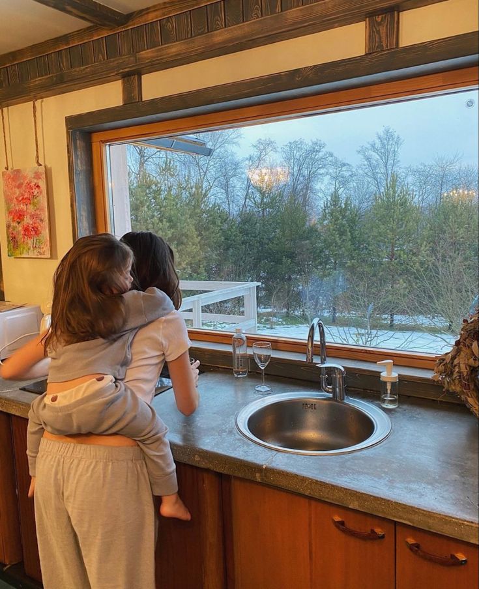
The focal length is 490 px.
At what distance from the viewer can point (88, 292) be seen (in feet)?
4.23

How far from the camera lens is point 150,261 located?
166 cm

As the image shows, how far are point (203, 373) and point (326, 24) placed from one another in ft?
4.61

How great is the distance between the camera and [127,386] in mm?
1362

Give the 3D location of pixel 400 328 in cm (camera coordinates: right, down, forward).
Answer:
(61, 13, 185)

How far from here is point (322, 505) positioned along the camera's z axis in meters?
1.26

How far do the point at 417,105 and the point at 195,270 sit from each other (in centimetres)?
119

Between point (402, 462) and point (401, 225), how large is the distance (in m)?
0.87

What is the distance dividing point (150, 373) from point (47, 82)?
1691 mm

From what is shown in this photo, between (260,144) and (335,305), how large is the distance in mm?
746

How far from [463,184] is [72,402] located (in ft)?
4.64

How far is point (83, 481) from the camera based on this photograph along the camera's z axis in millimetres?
1306

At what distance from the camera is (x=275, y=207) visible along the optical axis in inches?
81.3

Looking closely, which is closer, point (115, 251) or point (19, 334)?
point (115, 251)

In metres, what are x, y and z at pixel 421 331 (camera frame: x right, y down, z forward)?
(0.68, 0.14, 1.81)

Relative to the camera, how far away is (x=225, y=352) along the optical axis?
2.13 m

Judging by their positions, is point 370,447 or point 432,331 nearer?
point 370,447

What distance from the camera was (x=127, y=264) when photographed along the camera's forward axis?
135 centimetres

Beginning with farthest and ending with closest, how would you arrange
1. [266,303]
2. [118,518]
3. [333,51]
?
1. [266,303]
2. [333,51]
3. [118,518]

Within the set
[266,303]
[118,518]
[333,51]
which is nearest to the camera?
[118,518]

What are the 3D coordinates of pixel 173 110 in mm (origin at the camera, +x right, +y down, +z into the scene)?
(-276, -764, 2021)

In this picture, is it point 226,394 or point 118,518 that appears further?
point 226,394

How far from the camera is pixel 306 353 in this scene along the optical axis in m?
1.81
